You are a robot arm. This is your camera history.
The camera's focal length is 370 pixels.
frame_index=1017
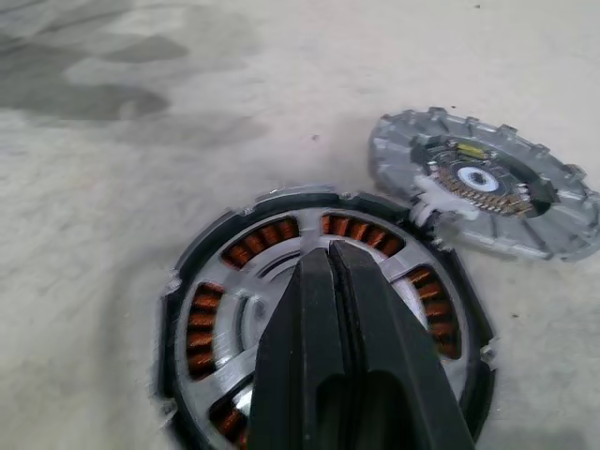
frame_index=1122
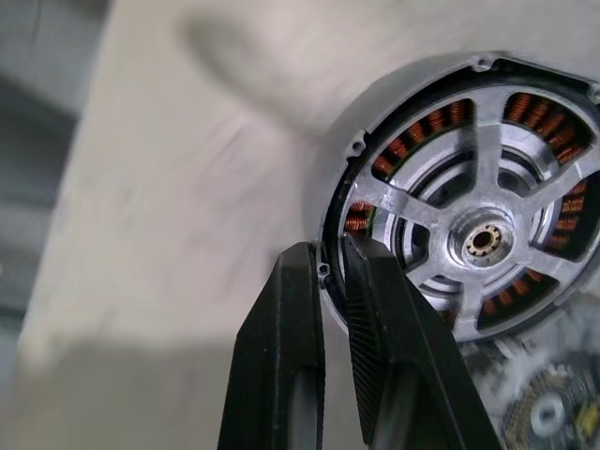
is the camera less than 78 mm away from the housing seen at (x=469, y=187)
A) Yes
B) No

B

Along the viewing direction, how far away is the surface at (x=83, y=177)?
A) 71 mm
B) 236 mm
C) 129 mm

C

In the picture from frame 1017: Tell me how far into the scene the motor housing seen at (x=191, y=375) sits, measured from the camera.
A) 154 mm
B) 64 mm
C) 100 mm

C

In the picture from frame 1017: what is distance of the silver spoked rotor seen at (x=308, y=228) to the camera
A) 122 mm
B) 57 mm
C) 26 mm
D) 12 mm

A

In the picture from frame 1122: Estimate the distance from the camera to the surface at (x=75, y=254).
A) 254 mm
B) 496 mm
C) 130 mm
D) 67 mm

C

